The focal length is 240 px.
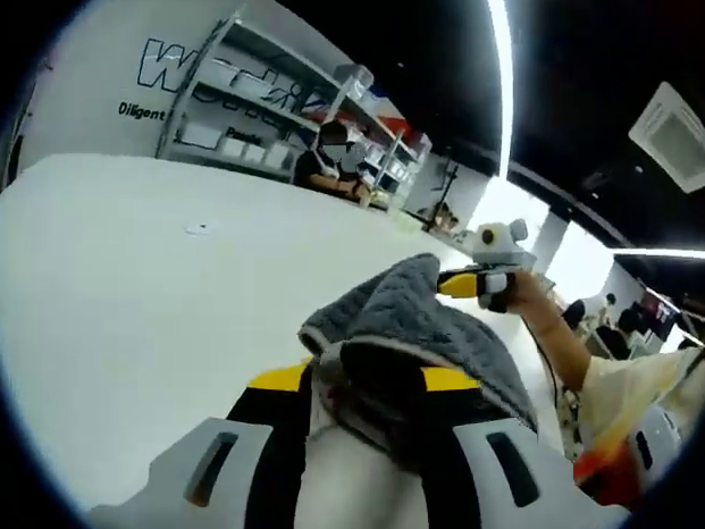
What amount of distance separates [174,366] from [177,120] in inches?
75.75

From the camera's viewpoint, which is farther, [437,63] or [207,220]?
[437,63]

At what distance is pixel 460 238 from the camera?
3.437 metres

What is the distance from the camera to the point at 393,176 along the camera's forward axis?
3.956 metres

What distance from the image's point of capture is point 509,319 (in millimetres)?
588

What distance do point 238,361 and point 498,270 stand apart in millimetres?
296

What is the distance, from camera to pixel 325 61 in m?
2.317

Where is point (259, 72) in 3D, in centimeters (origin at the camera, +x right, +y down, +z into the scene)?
(-102.8, -206.9, 184.1)

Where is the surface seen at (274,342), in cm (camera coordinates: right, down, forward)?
(-6.6, 6.6, 18.9)

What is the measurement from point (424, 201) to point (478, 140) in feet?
6.612

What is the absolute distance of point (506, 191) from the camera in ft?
15.788

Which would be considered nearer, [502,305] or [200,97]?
[502,305]

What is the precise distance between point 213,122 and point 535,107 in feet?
12.769

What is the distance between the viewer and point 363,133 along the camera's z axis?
11.774 ft

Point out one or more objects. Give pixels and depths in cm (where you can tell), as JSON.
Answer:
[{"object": "white table", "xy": [127, 285]}, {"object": "grey towel", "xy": [412, 313]}, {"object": "seated person", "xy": [333, 154], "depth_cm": 163.0}]

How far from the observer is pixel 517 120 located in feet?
8.498

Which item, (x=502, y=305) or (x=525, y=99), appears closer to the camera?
(x=502, y=305)

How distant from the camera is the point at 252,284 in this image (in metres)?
0.251
